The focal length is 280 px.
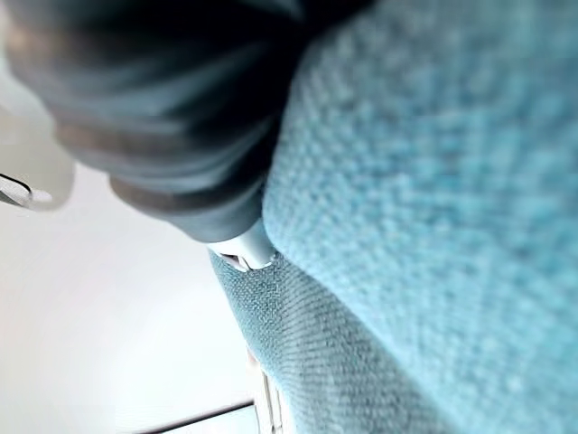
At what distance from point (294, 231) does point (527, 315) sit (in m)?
0.054

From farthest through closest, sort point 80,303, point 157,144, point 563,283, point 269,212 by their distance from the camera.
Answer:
1. point 80,303
2. point 269,212
3. point 157,144
4. point 563,283

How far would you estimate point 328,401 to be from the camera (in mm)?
109

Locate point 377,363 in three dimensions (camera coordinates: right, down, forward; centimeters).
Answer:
(3.3, 4.3, 9.3)

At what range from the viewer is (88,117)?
6.3 cm

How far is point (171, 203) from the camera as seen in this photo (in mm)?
82

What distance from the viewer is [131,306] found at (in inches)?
36.96

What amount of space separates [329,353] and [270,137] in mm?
82

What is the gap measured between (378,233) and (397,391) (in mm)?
53

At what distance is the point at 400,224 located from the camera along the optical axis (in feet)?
0.197

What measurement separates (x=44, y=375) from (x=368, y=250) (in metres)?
1.182

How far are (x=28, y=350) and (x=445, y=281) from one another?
3.844 ft

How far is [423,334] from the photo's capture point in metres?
0.068

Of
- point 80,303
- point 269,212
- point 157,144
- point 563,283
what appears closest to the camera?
point 563,283

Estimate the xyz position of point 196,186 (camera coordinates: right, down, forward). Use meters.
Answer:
(-0.021, -0.012, 0.077)

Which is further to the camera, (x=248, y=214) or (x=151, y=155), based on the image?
(x=248, y=214)

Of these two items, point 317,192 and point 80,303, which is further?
point 80,303

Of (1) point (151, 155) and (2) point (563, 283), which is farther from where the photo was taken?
(1) point (151, 155)

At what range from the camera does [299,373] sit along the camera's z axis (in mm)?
122

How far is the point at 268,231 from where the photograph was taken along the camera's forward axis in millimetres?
98

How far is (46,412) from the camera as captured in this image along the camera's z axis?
35.08 inches

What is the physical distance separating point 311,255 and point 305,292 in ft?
0.098

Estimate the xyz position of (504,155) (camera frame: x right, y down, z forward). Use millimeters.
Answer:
(37, -12, 47)
